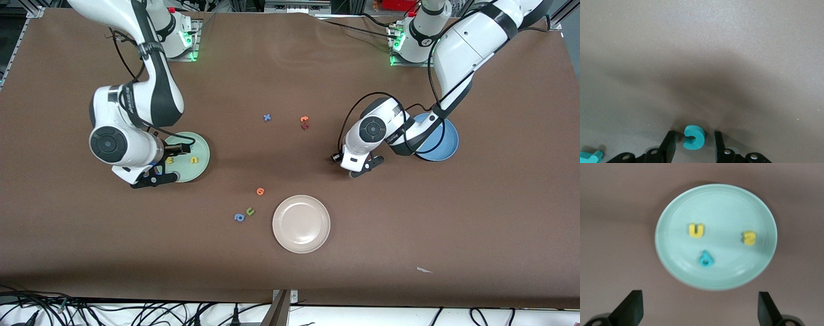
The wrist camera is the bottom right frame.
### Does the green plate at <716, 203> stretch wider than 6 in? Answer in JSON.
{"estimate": true}

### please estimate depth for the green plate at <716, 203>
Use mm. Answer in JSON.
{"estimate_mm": 316}

